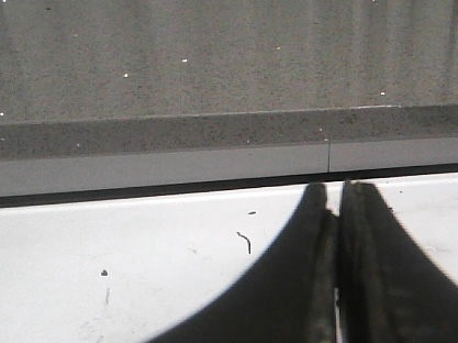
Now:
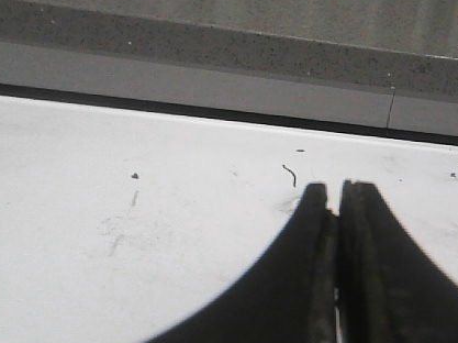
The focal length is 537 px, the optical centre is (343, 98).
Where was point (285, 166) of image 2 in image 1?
[239, 233]
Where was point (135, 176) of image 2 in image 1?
[104, 273]
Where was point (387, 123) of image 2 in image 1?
[327, 168]
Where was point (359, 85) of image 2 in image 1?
[296, 142]
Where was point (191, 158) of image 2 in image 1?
[153, 243]
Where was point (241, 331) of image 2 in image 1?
on the gripper
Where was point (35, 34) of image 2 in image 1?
out of view
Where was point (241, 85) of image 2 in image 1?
[188, 161]
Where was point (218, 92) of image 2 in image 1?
[168, 171]
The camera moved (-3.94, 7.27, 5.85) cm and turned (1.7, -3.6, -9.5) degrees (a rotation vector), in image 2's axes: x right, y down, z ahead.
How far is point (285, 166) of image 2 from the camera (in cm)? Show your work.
Match in image 1: (239, 233)
Lens distortion: small
Without the rotation = (239, 233) rotated by (-1.7, 3.6, 9.5) degrees = (251, 232)
Shift in y = 232 − 166 = 66 px
Pixels from centre = 232 − 98 = 134 px
Depth = (focal length × move down − pixels from centre × move ahead) / shift = (537 × 7.27 − 134 × 5.85) / 66 = (3903.99 − 783.9) / 66 = 3120.09 / 66 = 47.3 cm
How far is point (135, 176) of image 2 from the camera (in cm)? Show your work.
Match in image 1: (104, 273)
Lens distortion: small
Without the rotation = (104, 273) rotated by (-1.7, 3.6, 9.5) degrees = (115, 247)
Shift in y = 247 − 176 = 71 px
Pixels from centre = 247 − 98 = 149 px
Depth = (focal length × move down − pixels from centre × move ahead) / shift = (537 × 7.27 − 149 × 5.85) / 71 = (3903.99 − 871.65) / 71 = 3032.34 / 71 = 42.7 cm
